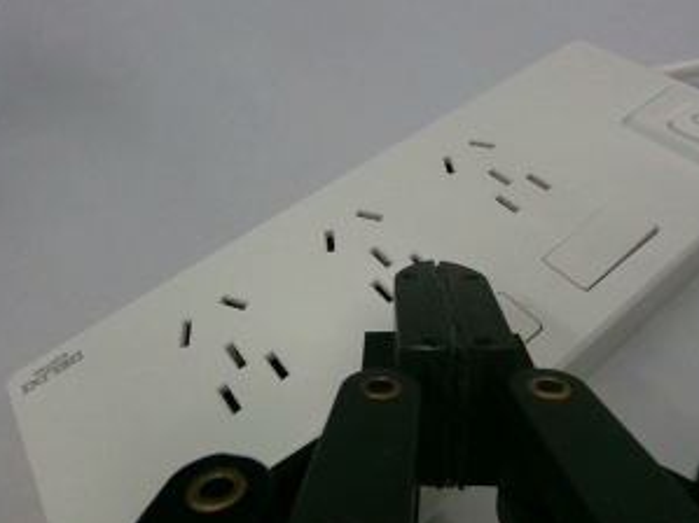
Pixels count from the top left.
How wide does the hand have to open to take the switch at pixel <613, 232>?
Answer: 0.014 m
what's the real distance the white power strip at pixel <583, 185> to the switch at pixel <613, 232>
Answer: 0.018 m
